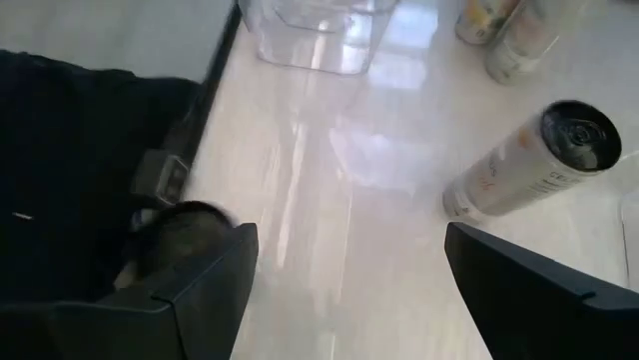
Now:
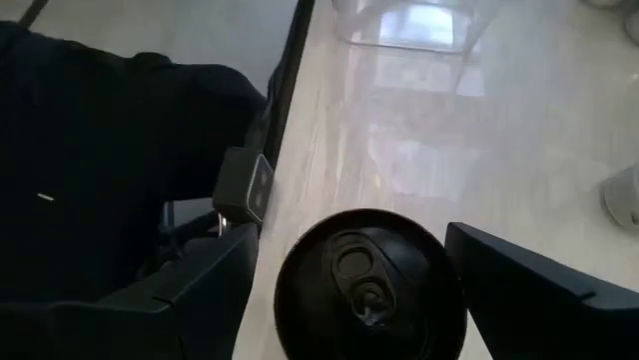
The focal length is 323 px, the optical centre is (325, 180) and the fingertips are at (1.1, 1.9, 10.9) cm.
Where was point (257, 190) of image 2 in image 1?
[170, 183]
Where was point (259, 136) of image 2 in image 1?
[179, 138]
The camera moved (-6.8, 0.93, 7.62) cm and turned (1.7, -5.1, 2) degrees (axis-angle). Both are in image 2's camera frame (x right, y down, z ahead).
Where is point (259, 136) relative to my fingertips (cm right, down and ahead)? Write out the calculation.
Match in image 1: (179, 138)
Lens distortion: small
Corrected for the turn = (179, 138) rotated by (-1.7, 5.1, -2) degrees = (212, 153)
Parallax in x = 212 - 259 = -47 px
Pixels from centre = 212 - 325 = -113 px
Depth = (focal length * move right - pixels from centre * move ahead) / parallax = (323 * (-6.8) - (-113) * 7.62) / (-47) = (-2196.4 - (-861.06)) / (-47) = -1335.34 / (-47) = 28.4 cm
Right of the camera = (x - centre x) * depth / focal length = (259 - 325) * 28.4 / 323 = -5.8 cm
Down from the camera = (y - centre y) * depth / focal length = (136 - 180) * 28.4 / 323 = -3.9 cm
From the fingertips = (right, down, depth) - fingertips = (-5.8, -3.9, 28.4) - (1.1, 1.9, 10.9) = (-6.9, -5.8, 17.5) cm
Would the fingertips close on that exact spot? no
